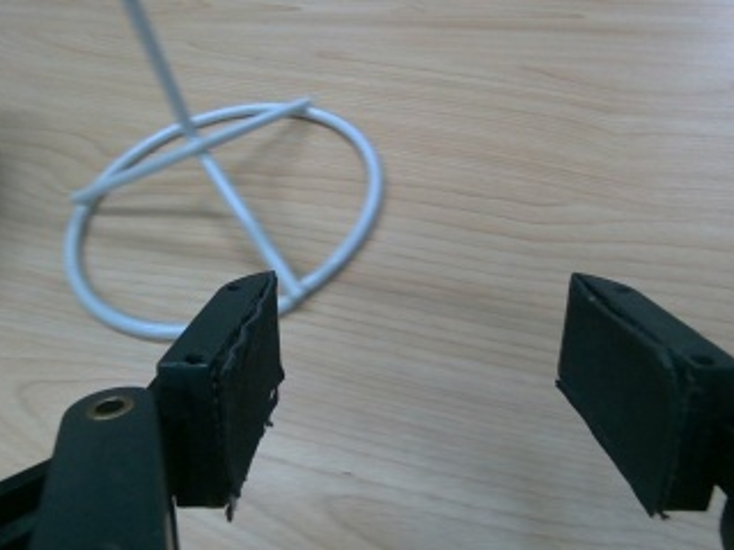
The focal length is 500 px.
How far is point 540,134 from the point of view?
218 millimetres

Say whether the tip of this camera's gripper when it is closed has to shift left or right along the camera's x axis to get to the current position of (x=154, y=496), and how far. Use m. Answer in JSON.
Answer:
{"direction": "left", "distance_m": 0.033}

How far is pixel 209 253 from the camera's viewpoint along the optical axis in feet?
0.661

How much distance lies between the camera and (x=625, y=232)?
0.588 ft

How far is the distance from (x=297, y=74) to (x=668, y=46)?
19.3 centimetres

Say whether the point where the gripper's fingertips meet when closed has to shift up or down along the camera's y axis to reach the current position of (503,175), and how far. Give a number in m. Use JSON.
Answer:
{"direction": "up", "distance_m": 0.048}

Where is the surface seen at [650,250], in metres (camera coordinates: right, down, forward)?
(0.100, -0.009, 0.173)

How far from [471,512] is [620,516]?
37mm

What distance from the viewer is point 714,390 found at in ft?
0.212

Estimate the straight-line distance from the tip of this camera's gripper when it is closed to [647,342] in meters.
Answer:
0.050

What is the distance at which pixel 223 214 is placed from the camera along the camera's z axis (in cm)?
21.4

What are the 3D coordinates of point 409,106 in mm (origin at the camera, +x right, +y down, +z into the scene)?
(21, -83, 244)

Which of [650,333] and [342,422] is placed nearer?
[650,333]

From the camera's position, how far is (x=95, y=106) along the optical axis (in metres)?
0.284

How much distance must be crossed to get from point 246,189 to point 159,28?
0.630 feet

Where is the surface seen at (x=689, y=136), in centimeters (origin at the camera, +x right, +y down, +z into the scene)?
(13.5, -5.8, 20.5)

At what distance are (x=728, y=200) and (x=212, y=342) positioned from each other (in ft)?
0.638

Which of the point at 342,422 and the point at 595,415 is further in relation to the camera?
the point at 342,422

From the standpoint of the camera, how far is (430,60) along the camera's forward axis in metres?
0.266

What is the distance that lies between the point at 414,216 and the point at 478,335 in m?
0.059

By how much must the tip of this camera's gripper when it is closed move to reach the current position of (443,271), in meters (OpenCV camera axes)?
(0.017, -0.008, 0.067)

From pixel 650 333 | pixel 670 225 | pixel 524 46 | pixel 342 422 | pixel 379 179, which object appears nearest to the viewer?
pixel 650 333

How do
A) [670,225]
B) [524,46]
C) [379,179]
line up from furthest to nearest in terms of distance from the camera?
1. [524,46]
2. [379,179]
3. [670,225]

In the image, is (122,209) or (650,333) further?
(122,209)

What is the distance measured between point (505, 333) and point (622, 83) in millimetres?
152

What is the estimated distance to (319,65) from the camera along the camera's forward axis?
0.279 m

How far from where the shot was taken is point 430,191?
0.205 meters
